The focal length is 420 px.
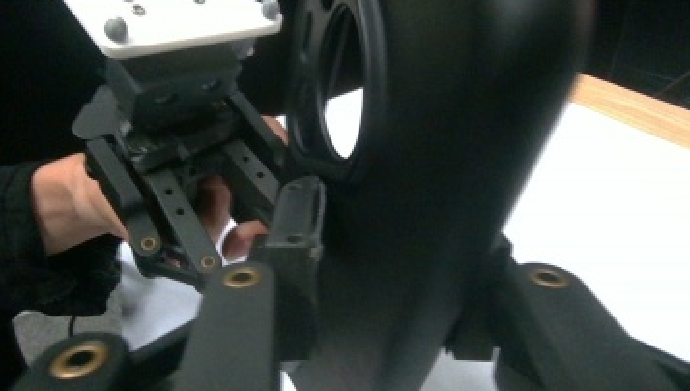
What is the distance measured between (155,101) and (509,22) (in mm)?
150

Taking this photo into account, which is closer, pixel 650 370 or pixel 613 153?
pixel 650 370

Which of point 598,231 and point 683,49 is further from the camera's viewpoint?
point 683,49

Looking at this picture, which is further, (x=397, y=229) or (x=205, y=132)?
(x=205, y=132)

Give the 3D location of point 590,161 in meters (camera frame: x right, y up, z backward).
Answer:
(0.224, 0.031, -0.390)

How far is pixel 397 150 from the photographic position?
7.6 cm

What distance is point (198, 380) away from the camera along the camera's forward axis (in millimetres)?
53

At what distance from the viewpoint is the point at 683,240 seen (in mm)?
308

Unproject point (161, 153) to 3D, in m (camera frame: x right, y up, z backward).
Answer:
(-0.078, 0.018, -0.175)

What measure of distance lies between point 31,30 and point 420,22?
65.3 centimetres

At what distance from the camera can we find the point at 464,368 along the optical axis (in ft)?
0.852

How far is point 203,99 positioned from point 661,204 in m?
0.350

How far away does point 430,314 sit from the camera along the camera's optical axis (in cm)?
8.3

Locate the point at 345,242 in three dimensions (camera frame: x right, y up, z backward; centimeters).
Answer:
(0.0, -1.1, -10.2)

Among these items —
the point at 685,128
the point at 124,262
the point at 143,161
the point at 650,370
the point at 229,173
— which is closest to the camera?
the point at 650,370

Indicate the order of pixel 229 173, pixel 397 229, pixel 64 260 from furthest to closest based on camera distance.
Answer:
1. pixel 64 260
2. pixel 229 173
3. pixel 397 229

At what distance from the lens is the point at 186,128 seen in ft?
0.593

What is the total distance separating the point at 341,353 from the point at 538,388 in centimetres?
6.7

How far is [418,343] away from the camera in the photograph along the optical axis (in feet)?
0.289

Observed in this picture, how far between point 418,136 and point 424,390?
22.5 centimetres

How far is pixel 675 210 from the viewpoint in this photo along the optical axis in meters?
0.331

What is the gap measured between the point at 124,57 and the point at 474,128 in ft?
0.430

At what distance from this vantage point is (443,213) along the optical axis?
72 mm
